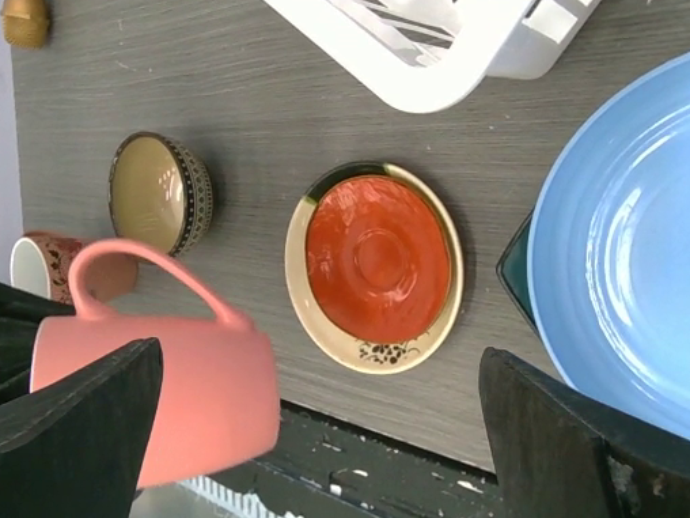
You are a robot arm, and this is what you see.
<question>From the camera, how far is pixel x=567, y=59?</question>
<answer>about 0.342 meters</answer>
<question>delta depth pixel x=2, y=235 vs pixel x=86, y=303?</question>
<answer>about 0.562 meters</answer>
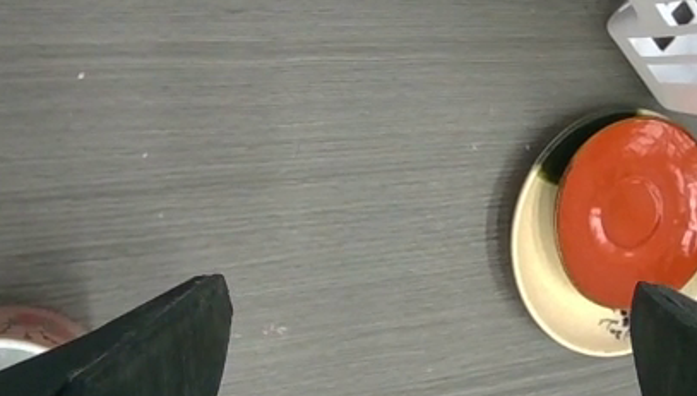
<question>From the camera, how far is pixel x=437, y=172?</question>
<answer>about 0.412 meters</answer>
